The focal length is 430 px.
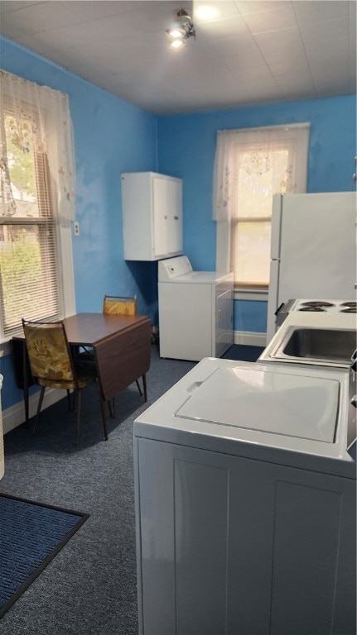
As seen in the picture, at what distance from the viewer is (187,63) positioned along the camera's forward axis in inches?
124

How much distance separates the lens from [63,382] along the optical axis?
9.05ft

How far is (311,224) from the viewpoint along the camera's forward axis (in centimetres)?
332

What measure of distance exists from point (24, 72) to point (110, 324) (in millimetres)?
1811

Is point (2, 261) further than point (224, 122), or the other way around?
point (224, 122)

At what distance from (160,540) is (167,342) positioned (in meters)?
3.35

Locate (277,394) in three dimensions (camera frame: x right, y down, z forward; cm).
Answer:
(27, 21, 114)

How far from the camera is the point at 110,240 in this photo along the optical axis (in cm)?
410

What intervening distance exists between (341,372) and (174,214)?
364 centimetres

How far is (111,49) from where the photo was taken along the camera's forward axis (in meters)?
2.87

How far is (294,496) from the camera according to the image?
35.9 inches

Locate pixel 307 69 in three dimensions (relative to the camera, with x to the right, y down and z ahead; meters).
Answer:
(1.01, -1.93, 3.32)

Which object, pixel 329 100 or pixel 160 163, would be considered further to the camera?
pixel 160 163

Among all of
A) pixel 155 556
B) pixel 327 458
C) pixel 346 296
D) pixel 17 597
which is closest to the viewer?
pixel 327 458

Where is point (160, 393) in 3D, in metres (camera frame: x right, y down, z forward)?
(-0.15, 0.64, 3.60)

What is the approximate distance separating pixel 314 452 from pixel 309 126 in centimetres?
406

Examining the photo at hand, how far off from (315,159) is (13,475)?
12.6ft

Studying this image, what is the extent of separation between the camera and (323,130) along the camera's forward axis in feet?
13.6

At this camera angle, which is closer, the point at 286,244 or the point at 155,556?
the point at 155,556

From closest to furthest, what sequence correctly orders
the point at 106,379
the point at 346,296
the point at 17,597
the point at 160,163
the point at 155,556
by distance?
the point at 155,556 → the point at 17,597 → the point at 106,379 → the point at 346,296 → the point at 160,163

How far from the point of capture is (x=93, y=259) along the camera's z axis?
3816mm

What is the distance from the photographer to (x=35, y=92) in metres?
2.87

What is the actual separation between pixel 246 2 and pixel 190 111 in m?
2.31
